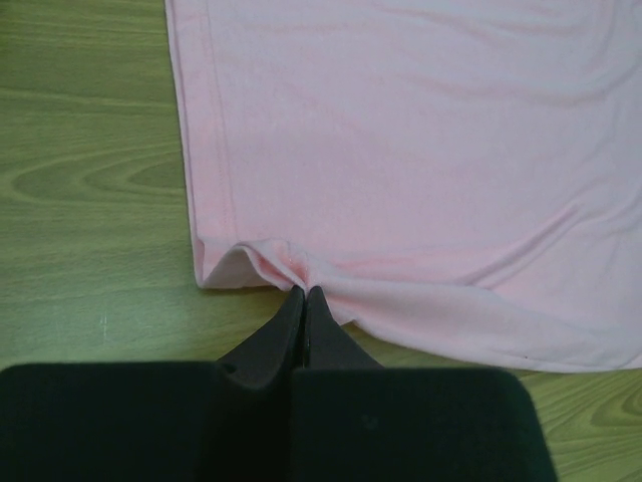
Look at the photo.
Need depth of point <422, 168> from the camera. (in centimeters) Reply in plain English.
The camera's distance to point <422, 168> comes out to 29.5 centimetres.
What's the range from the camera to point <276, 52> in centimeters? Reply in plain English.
Measured from the camera, point <276, 52> is 27.9 centimetres away.
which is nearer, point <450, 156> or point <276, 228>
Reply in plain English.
In the comparison between point <450, 156> and point <276, 228>, the closer to the camera is point <276, 228>.
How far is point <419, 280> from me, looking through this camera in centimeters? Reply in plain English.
As far as I can tell, point <419, 280> is 27.1 centimetres from the camera.
